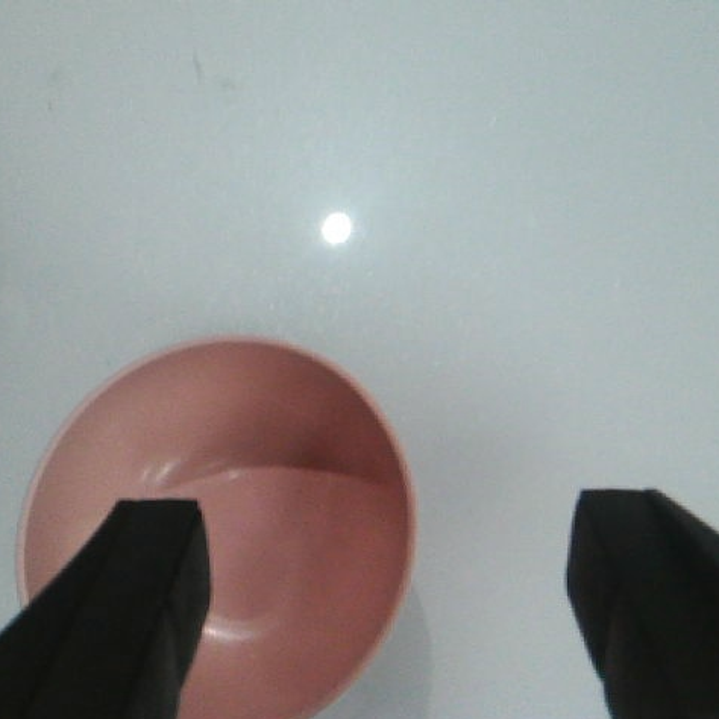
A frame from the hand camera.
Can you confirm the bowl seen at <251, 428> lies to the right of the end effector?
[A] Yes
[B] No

[B] No

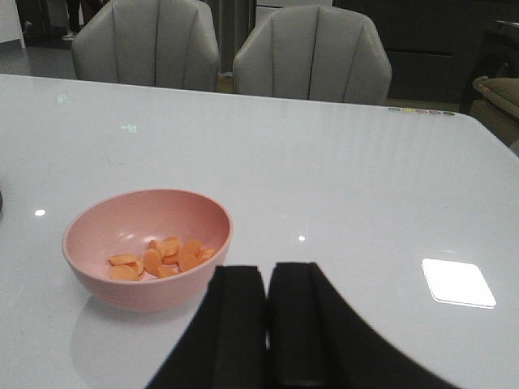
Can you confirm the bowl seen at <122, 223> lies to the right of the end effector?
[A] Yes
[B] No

[B] No

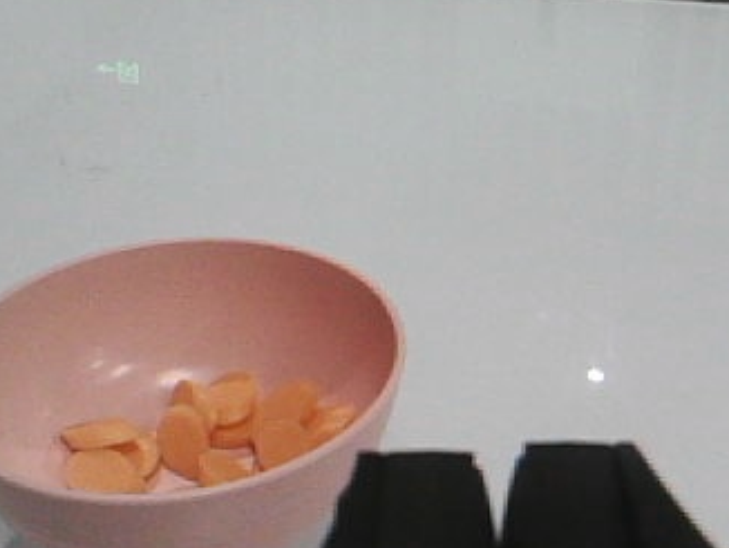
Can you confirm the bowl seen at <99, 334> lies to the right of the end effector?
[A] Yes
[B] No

[B] No

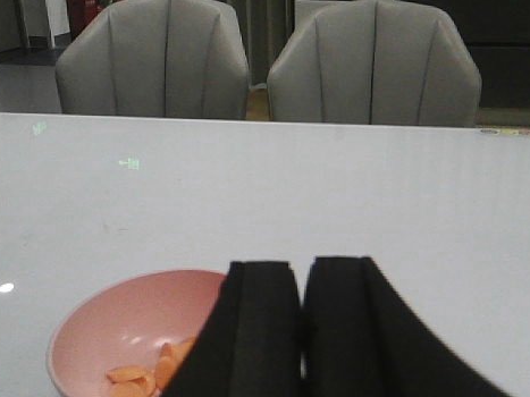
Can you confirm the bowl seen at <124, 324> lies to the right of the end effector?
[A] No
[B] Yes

[A] No

